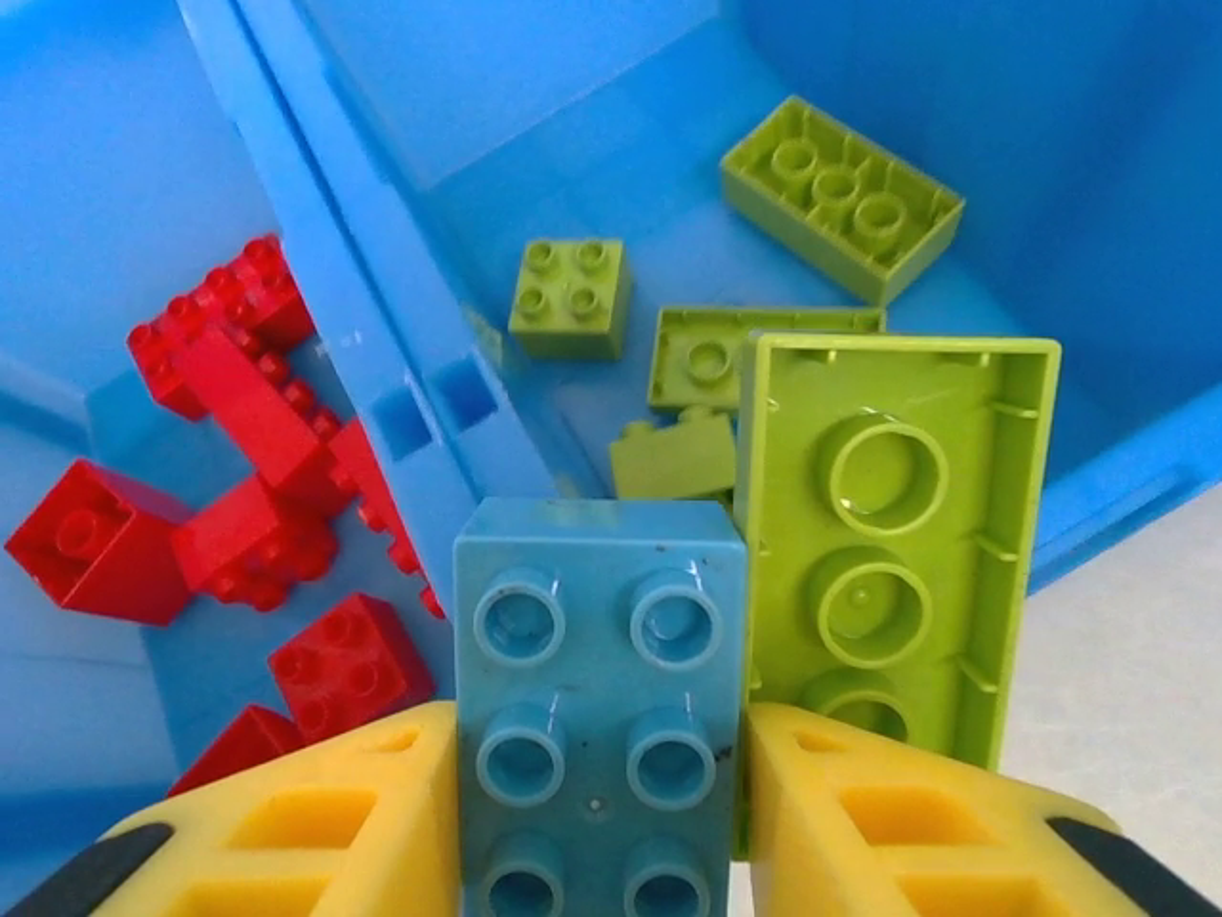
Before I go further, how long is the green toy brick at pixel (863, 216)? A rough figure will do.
I'd put the green toy brick at pixel (863, 216) at 7 centimeters.
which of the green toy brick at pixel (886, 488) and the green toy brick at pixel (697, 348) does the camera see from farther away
The green toy brick at pixel (697, 348).
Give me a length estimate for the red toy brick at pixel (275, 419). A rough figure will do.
7 centimeters.
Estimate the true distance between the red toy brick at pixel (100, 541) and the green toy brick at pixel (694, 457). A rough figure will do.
They're about 17 centimeters apart.
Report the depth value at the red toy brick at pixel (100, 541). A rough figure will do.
I'd estimate 21 centimeters.
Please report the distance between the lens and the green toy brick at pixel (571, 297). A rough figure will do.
Approximately 22 centimeters.
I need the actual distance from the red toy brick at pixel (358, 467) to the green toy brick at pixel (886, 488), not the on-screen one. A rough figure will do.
I get 16 centimeters.
